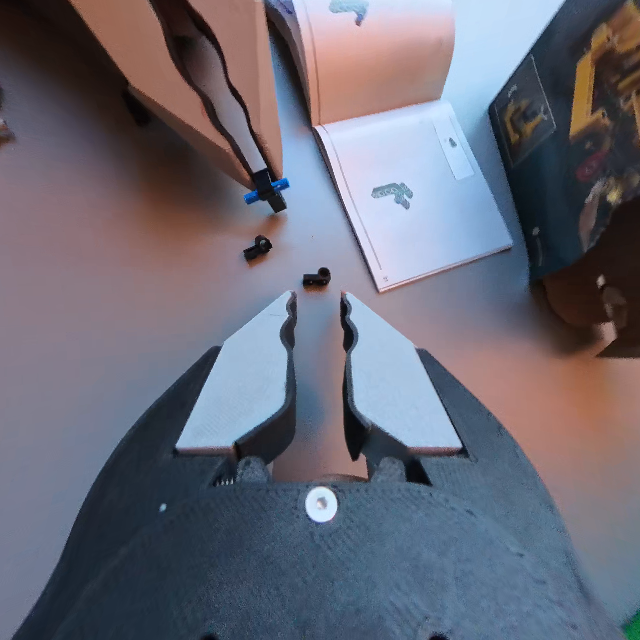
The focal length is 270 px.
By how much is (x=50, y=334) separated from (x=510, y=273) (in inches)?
10.77

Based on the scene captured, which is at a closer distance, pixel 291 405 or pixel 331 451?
pixel 291 405

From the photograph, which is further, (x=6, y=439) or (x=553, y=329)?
(x=553, y=329)

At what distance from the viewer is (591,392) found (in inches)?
6.70

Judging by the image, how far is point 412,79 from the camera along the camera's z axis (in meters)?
0.179

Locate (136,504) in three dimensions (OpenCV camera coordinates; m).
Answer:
(-0.036, 0.036, 0.053)

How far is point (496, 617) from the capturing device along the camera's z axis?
0.038 m

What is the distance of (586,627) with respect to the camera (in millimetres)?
39

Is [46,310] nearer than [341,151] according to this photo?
Yes

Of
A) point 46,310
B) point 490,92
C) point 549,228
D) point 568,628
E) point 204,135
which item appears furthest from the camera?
point 490,92

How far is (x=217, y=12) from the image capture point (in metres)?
0.102

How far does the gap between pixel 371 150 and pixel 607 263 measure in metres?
0.164

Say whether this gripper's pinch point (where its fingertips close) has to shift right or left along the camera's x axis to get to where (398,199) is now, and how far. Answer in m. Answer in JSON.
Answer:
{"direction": "right", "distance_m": 0.053}

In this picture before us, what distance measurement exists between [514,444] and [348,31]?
21.9 centimetres

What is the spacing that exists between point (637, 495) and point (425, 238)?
20.0 centimetres

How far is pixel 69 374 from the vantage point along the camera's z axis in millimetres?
138

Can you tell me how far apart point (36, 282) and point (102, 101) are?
4.65 inches

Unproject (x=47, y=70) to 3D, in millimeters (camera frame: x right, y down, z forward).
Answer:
(-168, -154, 165)

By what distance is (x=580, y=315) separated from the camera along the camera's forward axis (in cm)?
17.6

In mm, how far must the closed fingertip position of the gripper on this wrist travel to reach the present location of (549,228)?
148

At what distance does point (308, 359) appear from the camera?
154 millimetres

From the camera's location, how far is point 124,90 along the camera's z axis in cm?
16.6

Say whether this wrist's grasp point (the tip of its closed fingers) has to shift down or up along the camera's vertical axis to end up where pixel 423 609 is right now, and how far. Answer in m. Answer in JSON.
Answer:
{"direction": "down", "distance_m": 0.056}

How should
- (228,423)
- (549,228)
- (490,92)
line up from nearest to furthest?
(228,423), (549,228), (490,92)

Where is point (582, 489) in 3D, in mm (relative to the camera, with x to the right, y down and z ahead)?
(154, 100, 158)

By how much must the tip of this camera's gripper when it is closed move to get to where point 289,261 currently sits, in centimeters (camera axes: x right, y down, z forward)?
(-1.8, -2.1, 1.0)

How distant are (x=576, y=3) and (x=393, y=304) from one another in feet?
0.582
